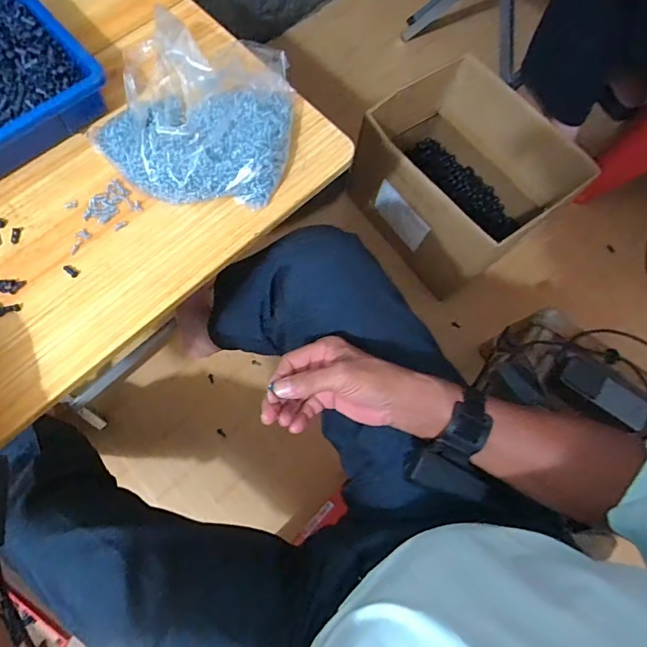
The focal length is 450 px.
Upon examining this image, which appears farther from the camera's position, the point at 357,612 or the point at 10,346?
the point at 10,346

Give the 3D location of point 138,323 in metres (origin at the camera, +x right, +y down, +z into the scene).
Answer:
(-0.187, -0.001, 0.434)

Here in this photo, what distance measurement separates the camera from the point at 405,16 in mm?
1211

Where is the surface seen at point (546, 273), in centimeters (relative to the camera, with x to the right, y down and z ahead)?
(60.0, -14.3, 127.0)

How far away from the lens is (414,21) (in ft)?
3.986

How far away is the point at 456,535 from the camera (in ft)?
1.351

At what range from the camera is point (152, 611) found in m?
0.472

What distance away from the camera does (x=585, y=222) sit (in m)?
1.051

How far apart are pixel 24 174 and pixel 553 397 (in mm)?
808

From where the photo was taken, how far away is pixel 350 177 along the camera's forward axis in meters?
1.034

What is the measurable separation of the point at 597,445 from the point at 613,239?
805 millimetres

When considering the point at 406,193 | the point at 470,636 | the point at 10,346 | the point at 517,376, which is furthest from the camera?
the point at 406,193

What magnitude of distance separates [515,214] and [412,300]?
0.988 ft

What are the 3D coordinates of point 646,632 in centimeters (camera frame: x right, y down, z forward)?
(16.0, 15.3, 25.0)

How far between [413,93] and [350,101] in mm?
364

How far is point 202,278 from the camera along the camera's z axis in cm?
45.1

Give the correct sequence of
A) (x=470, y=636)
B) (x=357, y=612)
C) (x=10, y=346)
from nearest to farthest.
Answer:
(x=470, y=636)
(x=357, y=612)
(x=10, y=346)

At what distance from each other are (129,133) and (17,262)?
0.593ft

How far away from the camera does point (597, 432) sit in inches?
16.68

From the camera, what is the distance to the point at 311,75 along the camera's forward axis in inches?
48.83

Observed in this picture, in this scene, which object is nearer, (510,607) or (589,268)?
(510,607)

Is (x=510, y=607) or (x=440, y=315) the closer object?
(x=510, y=607)

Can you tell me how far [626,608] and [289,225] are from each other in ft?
3.436
